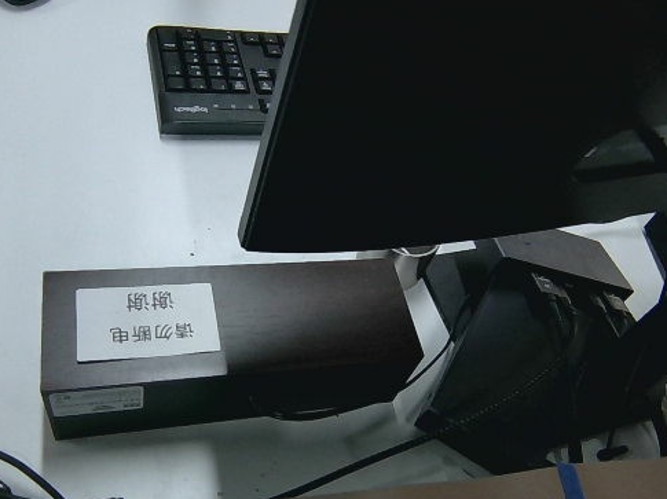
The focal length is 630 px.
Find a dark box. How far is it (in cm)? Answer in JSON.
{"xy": [230, 345], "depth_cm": 38.1}
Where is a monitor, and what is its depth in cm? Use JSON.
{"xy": [504, 101], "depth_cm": 28.7}
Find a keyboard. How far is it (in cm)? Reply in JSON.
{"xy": [216, 58], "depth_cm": 61.2}
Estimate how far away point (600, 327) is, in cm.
48.3
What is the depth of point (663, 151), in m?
0.371
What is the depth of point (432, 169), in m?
0.317
